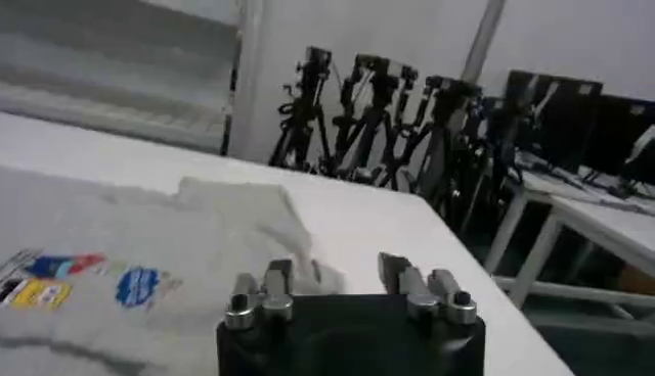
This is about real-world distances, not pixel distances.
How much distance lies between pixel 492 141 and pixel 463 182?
0.679 feet

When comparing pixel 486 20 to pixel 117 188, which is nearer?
pixel 117 188

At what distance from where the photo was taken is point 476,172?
1.432 meters

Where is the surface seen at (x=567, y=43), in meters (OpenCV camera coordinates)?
(1.237, -0.793, 1.758)

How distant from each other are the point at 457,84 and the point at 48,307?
128.6cm

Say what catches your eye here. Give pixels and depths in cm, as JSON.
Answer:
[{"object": "shirt", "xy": [154, 235], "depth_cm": 41.6}]

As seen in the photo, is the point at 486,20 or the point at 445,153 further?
the point at 486,20

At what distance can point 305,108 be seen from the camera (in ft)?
3.943

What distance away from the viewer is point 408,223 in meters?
0.654

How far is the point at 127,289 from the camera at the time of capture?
1.080 ft

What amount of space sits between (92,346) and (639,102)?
1.905 metres

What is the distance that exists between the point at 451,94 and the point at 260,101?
84.5 centimetres

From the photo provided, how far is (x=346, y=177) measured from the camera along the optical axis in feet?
4.274

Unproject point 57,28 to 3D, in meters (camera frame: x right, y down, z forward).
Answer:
(-0.986, -0.600, 1.209)

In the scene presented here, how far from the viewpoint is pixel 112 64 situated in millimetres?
1278

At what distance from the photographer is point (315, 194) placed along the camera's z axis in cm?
67.1

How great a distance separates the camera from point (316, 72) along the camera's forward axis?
112.8cm

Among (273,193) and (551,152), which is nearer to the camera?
(273,193)
